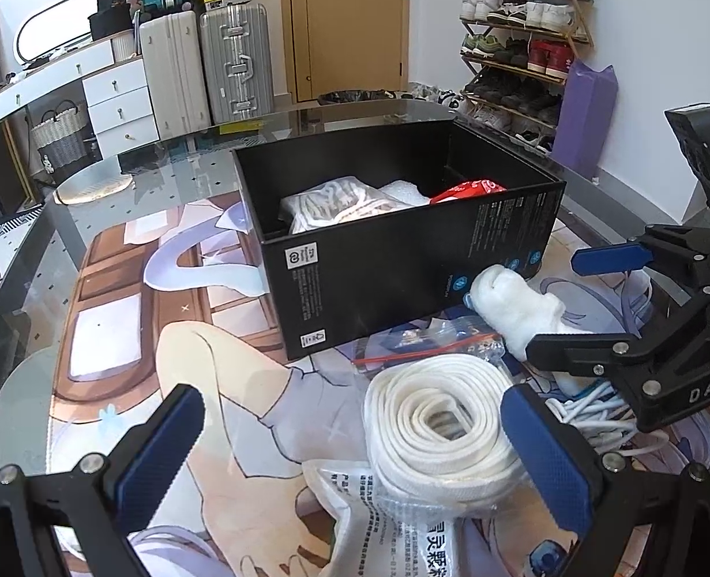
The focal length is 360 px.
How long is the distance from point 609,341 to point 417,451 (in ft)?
0.301

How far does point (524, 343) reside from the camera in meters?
0.157

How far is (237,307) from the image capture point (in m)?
0.206

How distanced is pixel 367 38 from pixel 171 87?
56.00 inches

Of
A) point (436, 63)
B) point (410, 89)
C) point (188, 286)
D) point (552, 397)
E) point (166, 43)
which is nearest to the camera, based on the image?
point (552, 397)

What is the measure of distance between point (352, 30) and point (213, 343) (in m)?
2.532

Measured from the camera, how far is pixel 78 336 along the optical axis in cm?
18.4

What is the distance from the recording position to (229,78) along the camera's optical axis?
1485mm

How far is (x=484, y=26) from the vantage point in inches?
56.23

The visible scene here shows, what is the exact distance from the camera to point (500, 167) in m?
0.222

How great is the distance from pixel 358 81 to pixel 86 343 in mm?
2599

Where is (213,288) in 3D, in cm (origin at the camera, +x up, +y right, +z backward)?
(0.0, -9.2, -21.9)

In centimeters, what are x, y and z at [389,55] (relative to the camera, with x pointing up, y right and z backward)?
(171.3, 25.7, -220.0)

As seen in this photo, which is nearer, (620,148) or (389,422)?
(389,422)

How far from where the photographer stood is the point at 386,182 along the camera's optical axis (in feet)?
0.871

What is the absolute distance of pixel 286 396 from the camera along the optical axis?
16.3 cm

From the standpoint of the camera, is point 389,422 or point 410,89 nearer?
point 389,422
